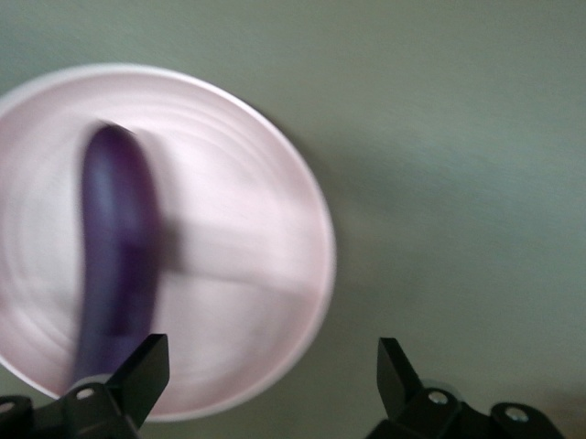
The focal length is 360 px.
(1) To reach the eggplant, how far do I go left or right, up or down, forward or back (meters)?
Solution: left 0.072, up 0.049, back 0.000
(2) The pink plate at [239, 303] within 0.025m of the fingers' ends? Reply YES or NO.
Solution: NO
